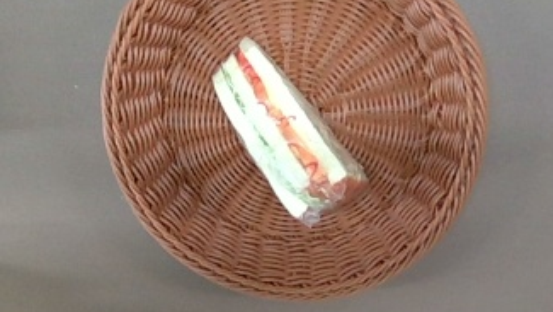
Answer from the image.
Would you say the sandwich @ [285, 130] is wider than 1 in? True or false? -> True
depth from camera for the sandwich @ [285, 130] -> I'd say 46.6 cm.
